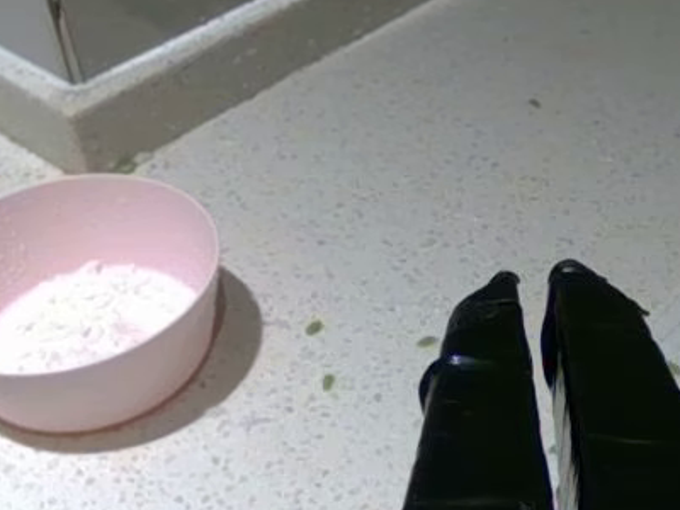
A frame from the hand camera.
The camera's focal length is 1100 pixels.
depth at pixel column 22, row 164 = 58.4 cm
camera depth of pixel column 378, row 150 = 57.1 cm
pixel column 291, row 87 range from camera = 62.6 cm
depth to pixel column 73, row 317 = 48.3 cm
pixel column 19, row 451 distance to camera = 43.0 cm
